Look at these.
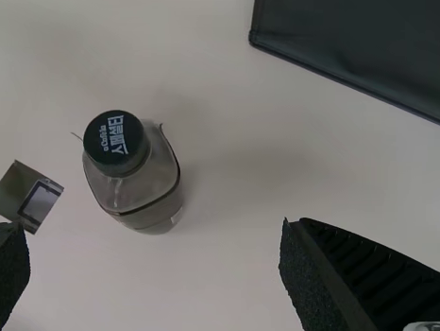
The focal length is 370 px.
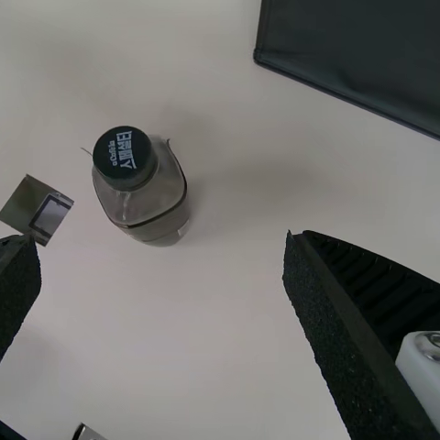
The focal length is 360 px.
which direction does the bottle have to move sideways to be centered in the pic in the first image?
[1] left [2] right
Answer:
2
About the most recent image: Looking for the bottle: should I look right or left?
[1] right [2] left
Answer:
2
